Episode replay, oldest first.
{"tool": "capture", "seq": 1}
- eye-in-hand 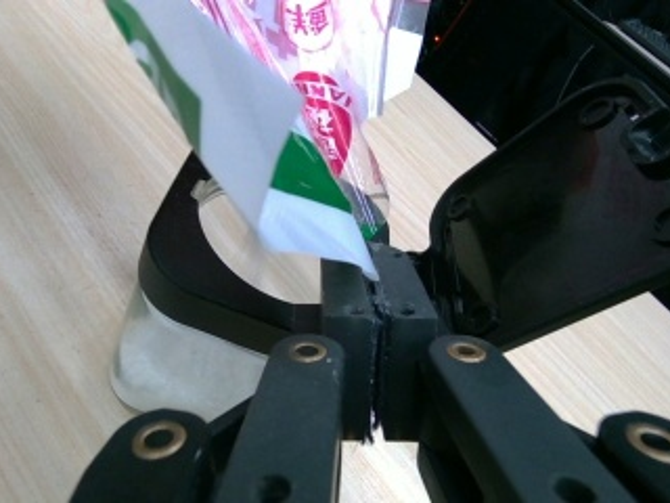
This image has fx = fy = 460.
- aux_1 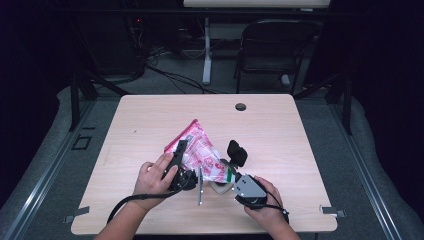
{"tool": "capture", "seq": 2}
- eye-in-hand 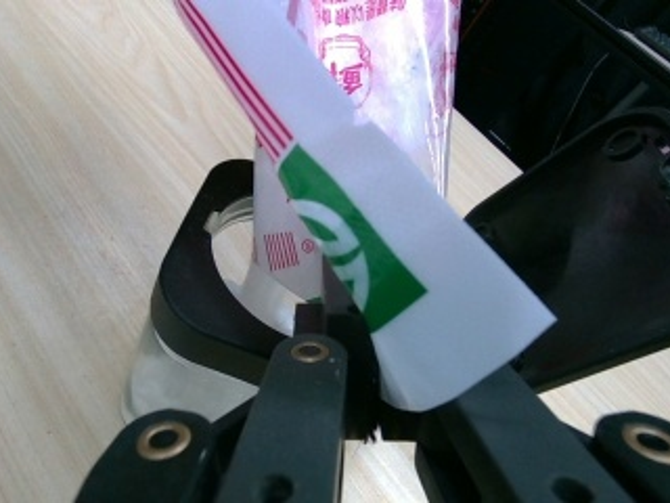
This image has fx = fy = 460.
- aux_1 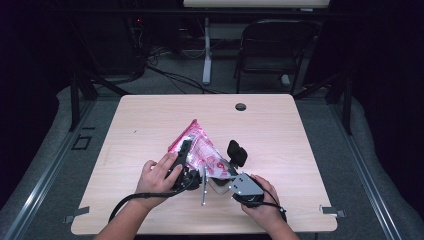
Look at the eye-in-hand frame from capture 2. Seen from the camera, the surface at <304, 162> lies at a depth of 7.8 centimetres.
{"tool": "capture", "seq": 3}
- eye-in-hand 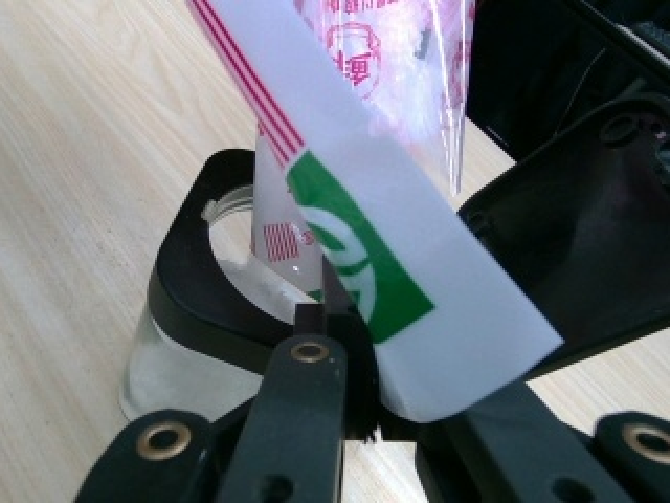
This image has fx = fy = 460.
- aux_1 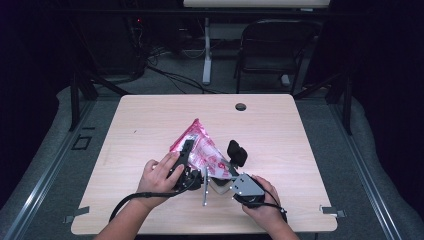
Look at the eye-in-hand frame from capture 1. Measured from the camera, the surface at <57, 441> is 14.5 centimetres away.
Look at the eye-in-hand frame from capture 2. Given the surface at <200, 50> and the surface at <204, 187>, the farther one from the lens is the surface at <200, 50>.
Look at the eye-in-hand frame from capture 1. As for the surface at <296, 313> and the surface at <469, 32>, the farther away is the surface at <469, 32>.
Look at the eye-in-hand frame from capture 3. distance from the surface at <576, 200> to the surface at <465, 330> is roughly 8.0 centimetres
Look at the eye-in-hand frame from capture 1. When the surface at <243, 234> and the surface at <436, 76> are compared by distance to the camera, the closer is the surface at <243, 234>.
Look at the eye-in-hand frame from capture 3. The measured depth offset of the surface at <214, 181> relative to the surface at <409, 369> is 6.8 centimetres.
